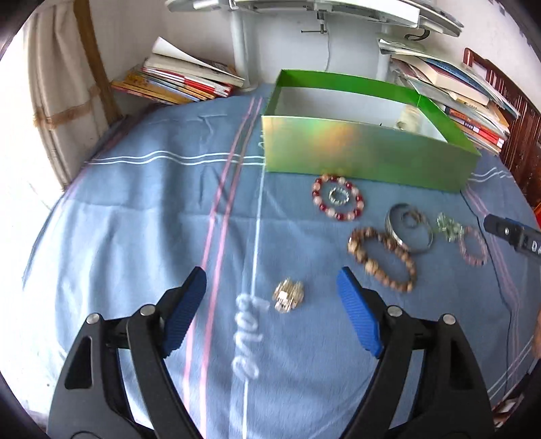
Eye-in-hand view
From where the camera stands, is the surface at [357, 187] or the surface at [431, 300] closer?
1) the surface at [431, 300]
2) the surface at [357, 187]

1

If you stretched a string from the surface at [431, 300] straight to the surface at [248, 232], how long would it be?
1) 30.1 cm
2) 18.5 cm
3) 49.0 cm

2

I want the one farther from the camera, the surface at [228, 122] or the surface at [173, 366].
1) the surface at [228, 122]
2) the surface at [173, 366]

1

Find the real distance, not the image one, between the surface at [173, 366] and the surface at [228, 122].
1) 34.1 cm
2) 49.0 cm

1

Which is nearer to us in this shot, the surface at [309, 223] or the surface at [313, 62]?
1) the surface at [309, 223]
2) the surface at [313, 62]

1

Let me know whether the surface at [248, 232] is farther from the camera than 9 cm.
1) Yes
2) No

1

